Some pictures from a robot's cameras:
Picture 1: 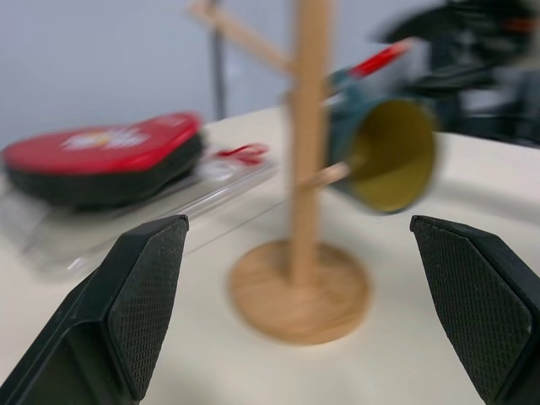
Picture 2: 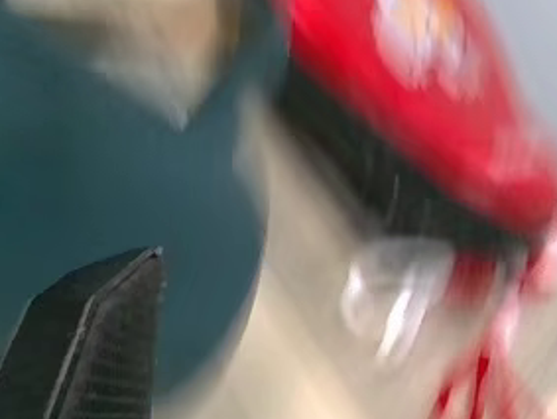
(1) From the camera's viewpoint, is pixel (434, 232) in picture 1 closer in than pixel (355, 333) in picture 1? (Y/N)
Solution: Y
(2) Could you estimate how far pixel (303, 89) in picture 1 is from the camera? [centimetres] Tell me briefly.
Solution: 21.5 centimeters from the camera.
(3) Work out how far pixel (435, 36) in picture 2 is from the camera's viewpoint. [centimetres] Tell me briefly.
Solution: Close to 38.0 centimeters.
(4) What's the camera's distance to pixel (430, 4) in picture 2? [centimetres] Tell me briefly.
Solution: I'd estimate 39.6 centimeters.
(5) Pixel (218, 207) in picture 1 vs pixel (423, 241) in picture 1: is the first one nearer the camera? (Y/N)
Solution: N
